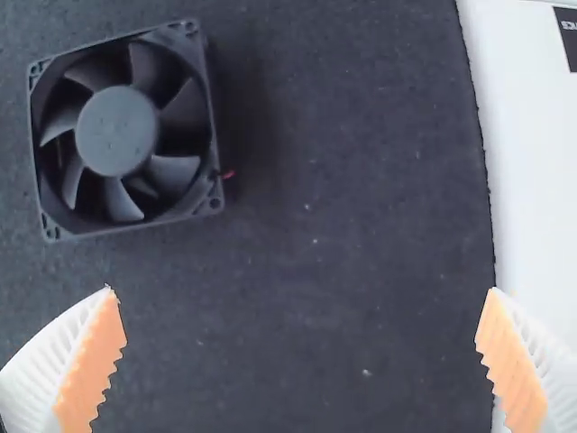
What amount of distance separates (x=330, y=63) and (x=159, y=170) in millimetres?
105

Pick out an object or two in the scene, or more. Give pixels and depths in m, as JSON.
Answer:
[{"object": "cooling fan", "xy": [125, 131], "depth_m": 0.215}]

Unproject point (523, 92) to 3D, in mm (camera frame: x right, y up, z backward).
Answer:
(131, 77, -247)

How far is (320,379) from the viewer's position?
0.870 ft

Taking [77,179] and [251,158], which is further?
[251,158]

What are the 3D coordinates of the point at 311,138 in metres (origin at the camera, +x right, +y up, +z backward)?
(0.008, 0.045, -0.252)

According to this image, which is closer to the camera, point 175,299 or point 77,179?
point 77,179

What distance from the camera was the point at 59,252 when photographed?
24.9 centimetres

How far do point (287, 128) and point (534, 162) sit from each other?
0.465ft

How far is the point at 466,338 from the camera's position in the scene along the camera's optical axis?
0.879ft

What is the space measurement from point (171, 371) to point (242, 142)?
0.430 feet

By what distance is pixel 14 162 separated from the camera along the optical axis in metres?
0.242

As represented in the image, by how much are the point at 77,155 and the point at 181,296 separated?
0.092 meters

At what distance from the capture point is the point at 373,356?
0.265m

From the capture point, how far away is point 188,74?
21.7cm

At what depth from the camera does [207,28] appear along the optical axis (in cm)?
24.3

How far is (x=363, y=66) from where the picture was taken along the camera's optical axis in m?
0.250

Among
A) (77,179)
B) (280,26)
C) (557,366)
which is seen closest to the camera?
(557,366)
